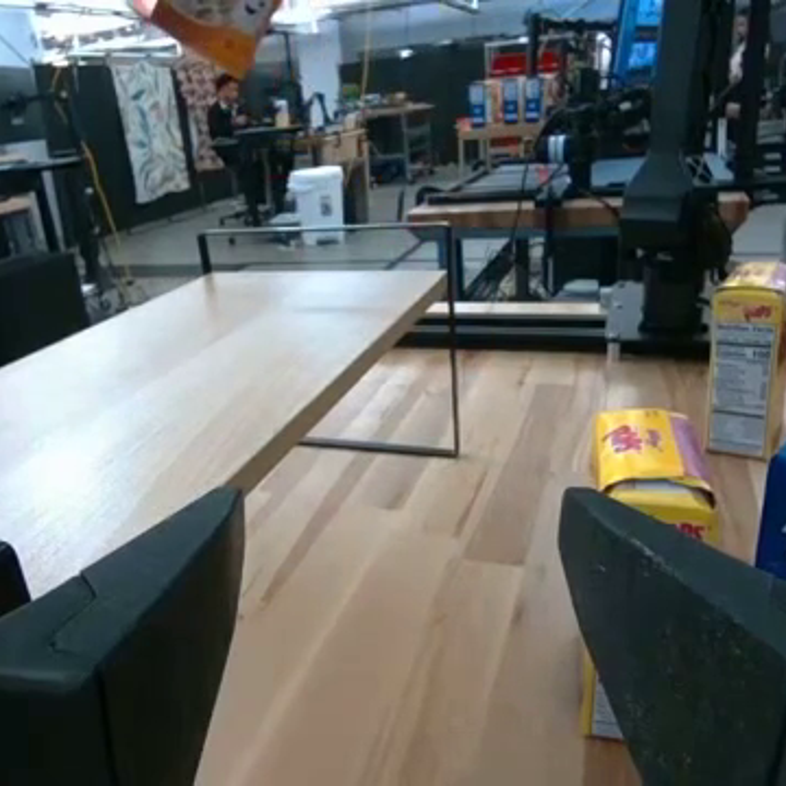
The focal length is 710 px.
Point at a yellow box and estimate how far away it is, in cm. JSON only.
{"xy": [752, 302], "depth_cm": 46.6}
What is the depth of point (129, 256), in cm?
547.7
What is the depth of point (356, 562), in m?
0.44
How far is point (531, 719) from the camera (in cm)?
31.6
